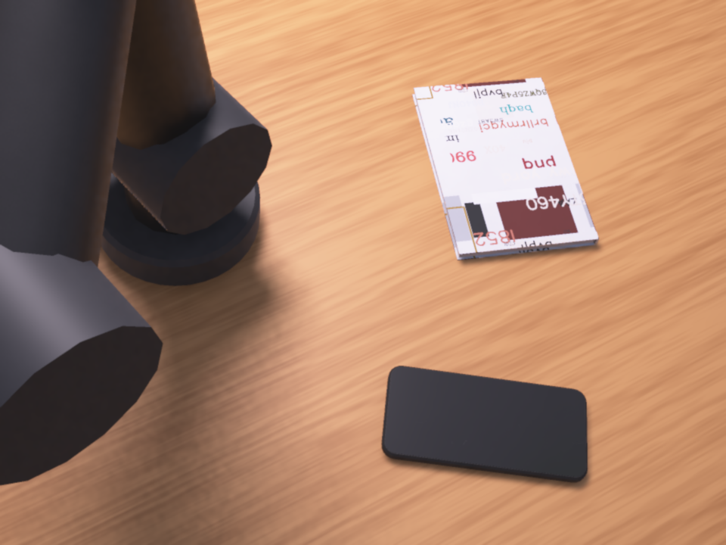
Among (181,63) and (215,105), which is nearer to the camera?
(181,63)

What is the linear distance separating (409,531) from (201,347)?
20.5cm

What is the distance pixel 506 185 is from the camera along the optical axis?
0.872 metres

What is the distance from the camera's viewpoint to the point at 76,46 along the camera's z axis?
1.529 feet

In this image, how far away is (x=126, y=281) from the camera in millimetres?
800

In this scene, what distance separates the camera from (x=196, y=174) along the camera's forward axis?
69.8 centimetres

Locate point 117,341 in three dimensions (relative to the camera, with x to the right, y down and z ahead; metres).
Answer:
(-0.106, 0.030, 0.450)

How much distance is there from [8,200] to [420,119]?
514 millimetres

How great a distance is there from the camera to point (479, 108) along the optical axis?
0.913 meters

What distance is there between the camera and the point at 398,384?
0.769 metres

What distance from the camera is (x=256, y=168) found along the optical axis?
2.469 ft

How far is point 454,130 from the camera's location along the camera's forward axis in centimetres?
89.7

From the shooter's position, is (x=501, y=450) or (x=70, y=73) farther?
(x=501, y=450)

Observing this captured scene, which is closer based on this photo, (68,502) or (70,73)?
(70,73)

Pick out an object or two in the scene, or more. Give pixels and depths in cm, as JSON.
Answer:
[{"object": "phone", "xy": [485, 424], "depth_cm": 75.9}]

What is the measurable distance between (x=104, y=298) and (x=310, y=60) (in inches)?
20.71

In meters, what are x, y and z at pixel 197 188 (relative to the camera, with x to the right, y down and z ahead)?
(-0.113, -0.057, 0.713)

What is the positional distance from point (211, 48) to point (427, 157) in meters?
0.221
